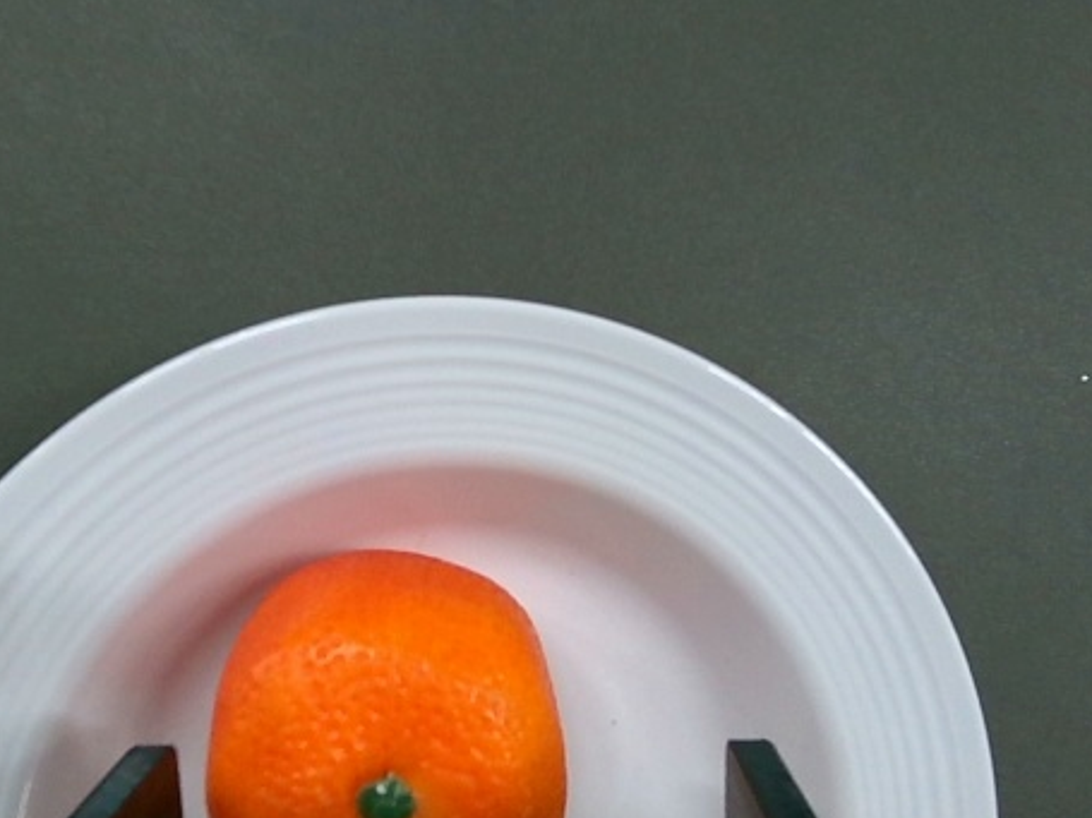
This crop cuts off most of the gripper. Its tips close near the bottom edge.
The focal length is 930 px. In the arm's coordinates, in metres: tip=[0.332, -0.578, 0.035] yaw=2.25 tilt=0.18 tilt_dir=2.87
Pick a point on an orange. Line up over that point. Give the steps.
Orange: at (390, 771)
Where the gripper would land: (457, 803)
Error right in the picture ≈ -0.011 m
Error up in the picture ≈ 0.014 m
Picture right, in the arm's axes = (cos(yaw), sin(yaw)) = (cos(2.25), sin(2.25)) = (-0.628, 0.778)
Picture up, in the arm's axes = (-sin(yaw), cos(yaw)) = (-0.778, -0.628)
Move = error right · picture right + error up · picture up = -0.011 · (-0.628, 0.778) + 0.014 · (-0.778, -0.628) = (-0.004, -0.017) m
Goal = tip + move = (0.332, -0.578) + (-0.004, -0.017) = (0.328, -0.595) m
Distance to move = √((-0.004)² + (-0.017)²) = 0.017 m
Lined up already (within 0.02 m)? 0.017 < 0.02, so yes
